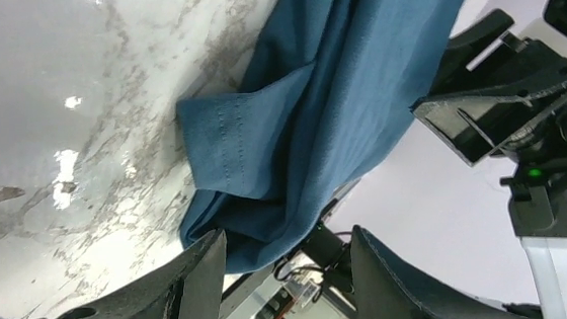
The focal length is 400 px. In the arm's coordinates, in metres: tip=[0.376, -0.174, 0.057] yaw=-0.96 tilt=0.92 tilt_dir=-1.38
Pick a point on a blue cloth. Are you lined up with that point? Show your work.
Blue cloth: at (352, 41)
Going straight down, the gripper lands at: (230, 188)
Gap right in the picture ~ 0.060 m
Gap up in the picture ~ 0.036 m
Picture right, in the arm's axes = (cos(yaw), sin(yaw)) = (cos(-0.96), sin(-0.96)) = (0.574, -0.819)
Picture up, in the arm's axes = (-sin(yaw), cos(yaw)) = (0.819, 0.574)
Move = gap right * picture right + gap up * picture up = 0.060 * (0.574, -0.819) + 0.036 * (0.819, 0.574) = (0.064, -0.028) m
Goal = tip + move = (0.376, -0.174) + (0.064, -0.028) = (0.440, -0.202) m
Length of the move = sqrt(0.064**2 + (-0.028)**2) = 0.070 m
Lined up (within 0.02 m)? 0.070 >= 0.02, so no
